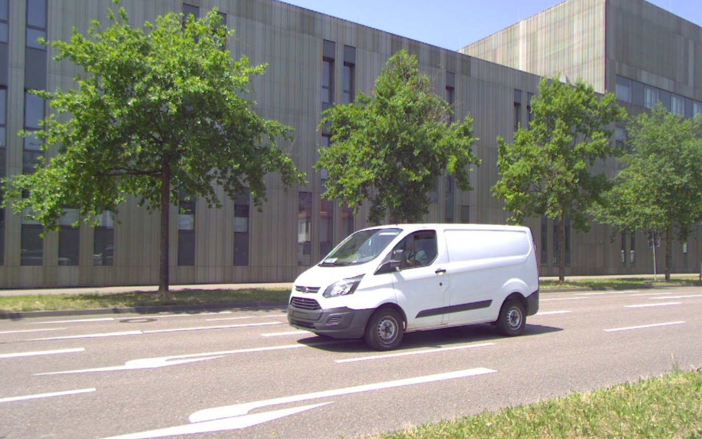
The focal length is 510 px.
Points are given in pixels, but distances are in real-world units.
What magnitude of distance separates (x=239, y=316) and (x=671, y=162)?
28.7 m

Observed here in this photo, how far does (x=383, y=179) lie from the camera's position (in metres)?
21.6

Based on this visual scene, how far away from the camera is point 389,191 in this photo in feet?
64.3

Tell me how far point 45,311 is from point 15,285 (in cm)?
796

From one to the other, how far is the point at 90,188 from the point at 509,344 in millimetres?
11660

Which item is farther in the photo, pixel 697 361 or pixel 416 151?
pixel 416 151

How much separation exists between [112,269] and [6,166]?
549cm

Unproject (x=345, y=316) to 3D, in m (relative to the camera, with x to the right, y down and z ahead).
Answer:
(-0.08, 1.43, 7.86)

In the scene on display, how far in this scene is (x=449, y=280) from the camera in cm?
866

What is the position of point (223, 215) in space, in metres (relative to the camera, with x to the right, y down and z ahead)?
(-6.02, -0.15, 23.97)

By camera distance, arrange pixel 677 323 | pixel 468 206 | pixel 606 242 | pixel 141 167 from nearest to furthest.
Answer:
pixel 677 323
pixel 141 167
pixel 468 206
pixel 606 242

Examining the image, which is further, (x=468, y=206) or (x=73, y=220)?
(x=468, y=206)

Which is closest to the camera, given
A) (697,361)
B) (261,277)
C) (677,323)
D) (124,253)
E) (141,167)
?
(697,361)

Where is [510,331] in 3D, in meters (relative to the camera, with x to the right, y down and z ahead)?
(2.89, 1.97, 9.46)

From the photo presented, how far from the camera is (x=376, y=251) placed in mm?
8660

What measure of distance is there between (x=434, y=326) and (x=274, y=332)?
10.4ft

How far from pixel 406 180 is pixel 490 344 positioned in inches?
484

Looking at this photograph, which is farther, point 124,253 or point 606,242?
point 606,242

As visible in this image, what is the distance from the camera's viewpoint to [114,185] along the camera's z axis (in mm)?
18556

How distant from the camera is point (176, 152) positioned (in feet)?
50.5

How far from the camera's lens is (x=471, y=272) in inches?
352

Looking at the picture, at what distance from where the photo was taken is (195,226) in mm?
23208

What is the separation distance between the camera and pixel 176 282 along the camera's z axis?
70.7 ft
